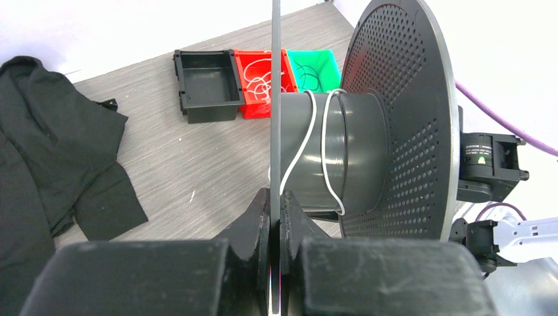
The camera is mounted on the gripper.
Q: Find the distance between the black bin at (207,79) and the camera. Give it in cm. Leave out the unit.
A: 66.1
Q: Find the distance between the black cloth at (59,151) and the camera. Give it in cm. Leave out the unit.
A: 46.6
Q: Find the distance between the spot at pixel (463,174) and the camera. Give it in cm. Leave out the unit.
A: 34.0
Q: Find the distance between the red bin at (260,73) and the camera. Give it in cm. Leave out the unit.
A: 69.8
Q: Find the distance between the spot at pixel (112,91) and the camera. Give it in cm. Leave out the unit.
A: 58.8
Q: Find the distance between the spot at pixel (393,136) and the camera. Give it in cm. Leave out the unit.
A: 14.1
